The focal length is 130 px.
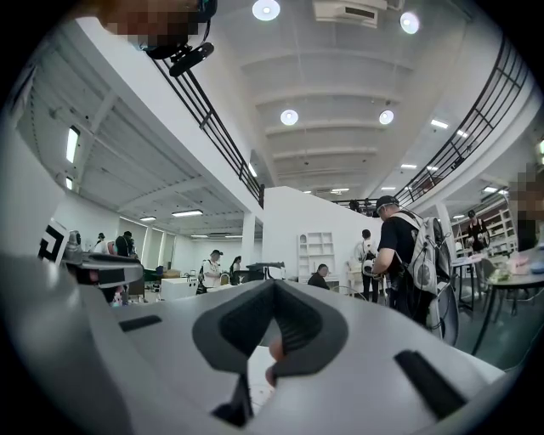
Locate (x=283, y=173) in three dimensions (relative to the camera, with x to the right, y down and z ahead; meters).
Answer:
(0.564, -2.799, 7.903)

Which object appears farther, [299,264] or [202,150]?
[299,264]

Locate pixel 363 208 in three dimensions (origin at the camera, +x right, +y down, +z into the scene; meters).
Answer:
(4.492, -0.466, 5.757)

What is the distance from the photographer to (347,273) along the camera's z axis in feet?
10.710

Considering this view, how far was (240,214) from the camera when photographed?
4148 mm

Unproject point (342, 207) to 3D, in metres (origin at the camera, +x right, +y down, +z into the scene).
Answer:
(2.211, -0.329, 3.927)

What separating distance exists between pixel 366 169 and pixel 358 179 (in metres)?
1.088

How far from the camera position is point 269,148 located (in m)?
6.017

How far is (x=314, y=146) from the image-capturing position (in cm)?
598.1

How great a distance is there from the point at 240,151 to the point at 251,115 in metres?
1.563

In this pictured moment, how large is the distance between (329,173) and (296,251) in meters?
6.198

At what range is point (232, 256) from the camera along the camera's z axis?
6569 mm

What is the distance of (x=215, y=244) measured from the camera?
272.15 inches

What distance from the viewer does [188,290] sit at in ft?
11.465

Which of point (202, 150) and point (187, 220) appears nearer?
point (202, 150)

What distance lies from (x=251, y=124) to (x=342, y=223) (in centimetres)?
443.6

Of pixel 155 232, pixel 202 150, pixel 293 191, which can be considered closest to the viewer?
pixel 202 150

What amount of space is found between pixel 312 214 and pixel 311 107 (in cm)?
428.7

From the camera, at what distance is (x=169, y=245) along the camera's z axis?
233.10 inches

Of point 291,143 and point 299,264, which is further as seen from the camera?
point 291,143

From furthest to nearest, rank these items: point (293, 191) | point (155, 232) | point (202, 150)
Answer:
point (155, 232)
point (293, 191)
point (202, 150)

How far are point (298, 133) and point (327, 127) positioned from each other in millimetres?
1351

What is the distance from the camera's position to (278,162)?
7049 mm
